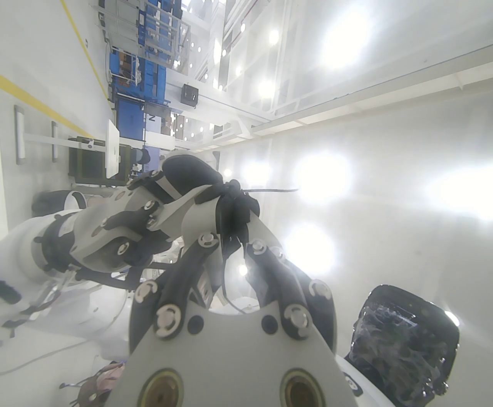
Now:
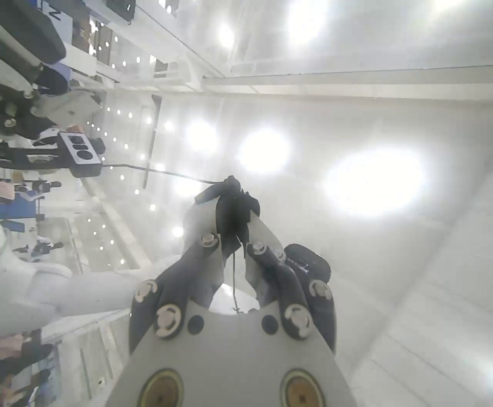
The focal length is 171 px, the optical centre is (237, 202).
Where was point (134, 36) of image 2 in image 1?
[197, 114]
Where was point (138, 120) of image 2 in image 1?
hidden
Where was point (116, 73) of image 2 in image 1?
[187, 143]
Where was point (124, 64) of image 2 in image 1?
[192, 135]
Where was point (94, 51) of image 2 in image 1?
[173, 133]
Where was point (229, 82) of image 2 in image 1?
[275, 124]
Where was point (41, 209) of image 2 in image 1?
hidden
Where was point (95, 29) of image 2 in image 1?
[174, 119]
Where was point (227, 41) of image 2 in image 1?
[268, 92]
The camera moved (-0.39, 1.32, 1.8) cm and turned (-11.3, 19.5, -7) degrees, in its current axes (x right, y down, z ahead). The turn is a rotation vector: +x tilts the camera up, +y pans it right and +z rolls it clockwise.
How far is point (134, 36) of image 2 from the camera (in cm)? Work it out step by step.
Same point in image 1: (197, 114)
Lens distortion: small
Without the rotation = (197, 114) rotated by (11.3, -19.5, 7) degrees = (133, 36)
Shift in x = 133 - 134 = -1 px, too small to triangulate
Depth ≈ 440.3 cm
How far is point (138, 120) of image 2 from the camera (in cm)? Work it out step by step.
Same point in image 1: hidden, so can't triangulate
Depth ≈ 573.8 cm
